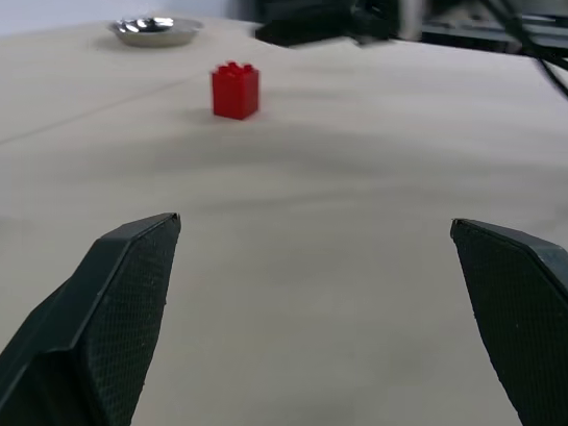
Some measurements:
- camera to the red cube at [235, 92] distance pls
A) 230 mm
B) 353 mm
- B)
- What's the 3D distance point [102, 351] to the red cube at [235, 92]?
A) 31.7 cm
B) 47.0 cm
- A)
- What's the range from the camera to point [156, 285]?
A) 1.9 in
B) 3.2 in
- B)
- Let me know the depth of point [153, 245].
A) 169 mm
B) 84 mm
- B)
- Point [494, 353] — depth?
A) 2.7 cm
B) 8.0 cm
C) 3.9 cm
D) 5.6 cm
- B)
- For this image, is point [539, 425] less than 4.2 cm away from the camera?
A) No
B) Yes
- A)
